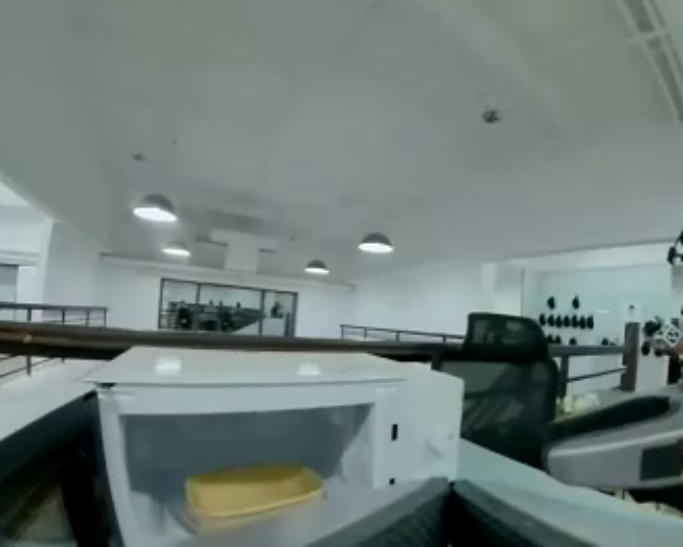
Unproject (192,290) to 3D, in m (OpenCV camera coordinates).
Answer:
(-2.687, 0.244, 5.844)

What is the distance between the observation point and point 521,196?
3572 mm

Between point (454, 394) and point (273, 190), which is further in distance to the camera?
point (273, 190)

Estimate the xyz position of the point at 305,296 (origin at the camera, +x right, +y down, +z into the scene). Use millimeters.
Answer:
(-648, 397, 5770)

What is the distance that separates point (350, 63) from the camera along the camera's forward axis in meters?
2.74

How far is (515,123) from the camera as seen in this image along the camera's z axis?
9.829 feet

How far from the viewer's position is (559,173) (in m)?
3.13

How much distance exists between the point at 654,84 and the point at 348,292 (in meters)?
5.16

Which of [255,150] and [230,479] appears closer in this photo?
[230,479]

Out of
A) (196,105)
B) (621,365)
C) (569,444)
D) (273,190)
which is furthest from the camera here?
(273,190)

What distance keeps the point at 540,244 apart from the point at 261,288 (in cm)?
464.3

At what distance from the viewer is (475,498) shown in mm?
73

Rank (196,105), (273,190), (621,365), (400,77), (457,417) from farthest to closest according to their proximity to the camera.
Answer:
(273,190) > (196,105) > (400,77) > (621,365) > (457,417)

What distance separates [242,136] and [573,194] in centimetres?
394.3

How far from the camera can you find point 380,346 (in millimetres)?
986

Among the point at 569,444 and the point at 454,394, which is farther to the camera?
the point at 454,394

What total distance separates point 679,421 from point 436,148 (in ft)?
13.28

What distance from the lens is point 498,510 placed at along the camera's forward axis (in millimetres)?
62

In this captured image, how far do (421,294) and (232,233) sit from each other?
11.393ft

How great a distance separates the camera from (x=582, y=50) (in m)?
1.89

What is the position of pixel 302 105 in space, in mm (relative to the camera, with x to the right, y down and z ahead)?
(-471, -1750, 3301)

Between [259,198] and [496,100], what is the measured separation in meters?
3.65

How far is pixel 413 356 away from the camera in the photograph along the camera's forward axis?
98.6 centimetres
